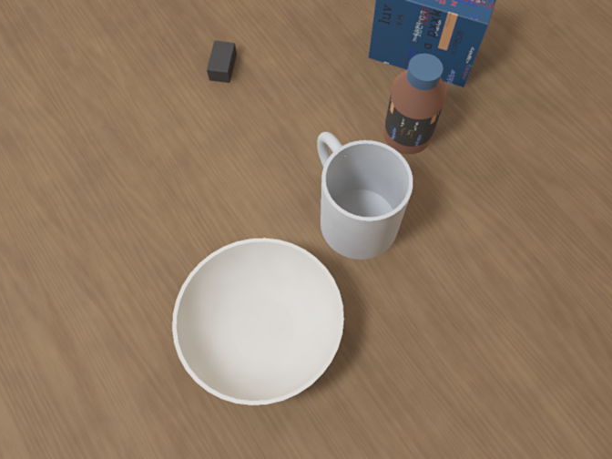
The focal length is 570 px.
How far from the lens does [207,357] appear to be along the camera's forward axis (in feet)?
1.563

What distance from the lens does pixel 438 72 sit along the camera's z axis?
1.594ft

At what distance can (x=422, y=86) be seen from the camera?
1.609ft

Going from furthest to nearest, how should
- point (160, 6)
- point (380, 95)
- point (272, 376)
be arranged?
point (160, 6) → point (380, 95) → point (272, 376)

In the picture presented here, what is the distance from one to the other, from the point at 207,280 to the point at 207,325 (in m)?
0.038

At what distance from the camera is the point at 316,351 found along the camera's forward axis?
1.565ft

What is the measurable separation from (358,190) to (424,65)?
0.440 feet

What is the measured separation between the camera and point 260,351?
49.2 cm

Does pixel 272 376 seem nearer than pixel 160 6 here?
Yes

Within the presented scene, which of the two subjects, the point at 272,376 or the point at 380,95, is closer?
the point at 272,376

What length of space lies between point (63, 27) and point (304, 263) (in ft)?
1.307

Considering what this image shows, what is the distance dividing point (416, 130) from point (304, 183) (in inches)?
4.74

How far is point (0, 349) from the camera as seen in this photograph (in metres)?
0.500

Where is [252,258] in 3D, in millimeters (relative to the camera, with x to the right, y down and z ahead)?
(-47, 25, 501)

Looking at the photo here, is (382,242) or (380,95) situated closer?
(382,242)

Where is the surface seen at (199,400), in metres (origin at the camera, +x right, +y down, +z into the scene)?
(-0.089, 0.143, 0.480)

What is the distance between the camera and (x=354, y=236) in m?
0.481

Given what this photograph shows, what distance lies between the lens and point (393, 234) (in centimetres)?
50.6

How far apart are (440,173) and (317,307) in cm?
19.0

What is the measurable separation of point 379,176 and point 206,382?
23.5 centimetres

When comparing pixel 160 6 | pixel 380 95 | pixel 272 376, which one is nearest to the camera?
pixel 272 376

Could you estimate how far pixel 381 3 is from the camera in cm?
54.8

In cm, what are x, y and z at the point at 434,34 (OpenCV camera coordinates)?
(12.8, -19.4, 55.6)
